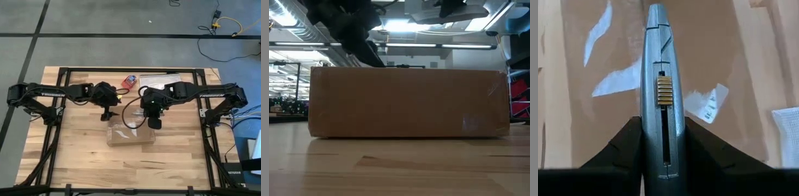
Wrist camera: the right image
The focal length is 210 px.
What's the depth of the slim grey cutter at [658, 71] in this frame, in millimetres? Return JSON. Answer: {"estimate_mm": 92}
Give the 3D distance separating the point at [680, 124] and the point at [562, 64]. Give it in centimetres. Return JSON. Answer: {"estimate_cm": 32}
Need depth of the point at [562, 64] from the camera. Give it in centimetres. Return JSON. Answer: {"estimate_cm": 34}
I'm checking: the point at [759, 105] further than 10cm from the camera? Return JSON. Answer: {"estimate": true}
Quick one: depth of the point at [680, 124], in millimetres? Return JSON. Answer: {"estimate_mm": 89}
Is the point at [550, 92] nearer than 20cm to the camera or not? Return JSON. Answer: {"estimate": false}
